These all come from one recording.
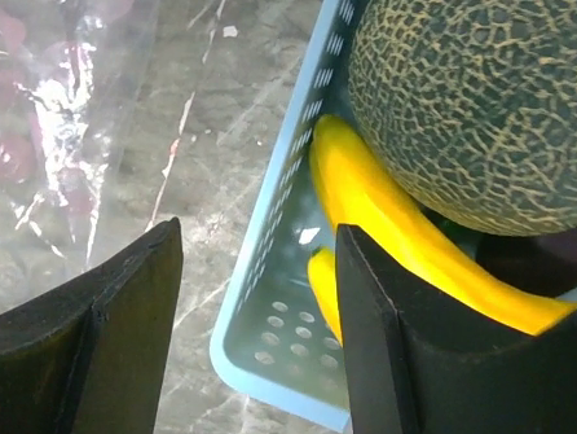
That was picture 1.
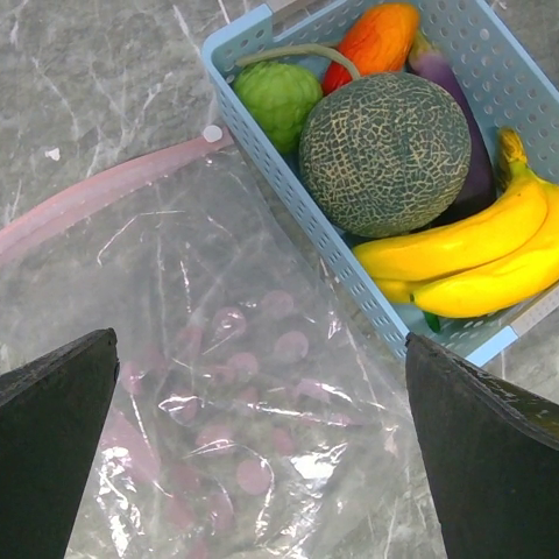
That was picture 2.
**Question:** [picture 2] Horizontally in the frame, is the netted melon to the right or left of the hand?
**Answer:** right

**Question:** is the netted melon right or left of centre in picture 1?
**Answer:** right

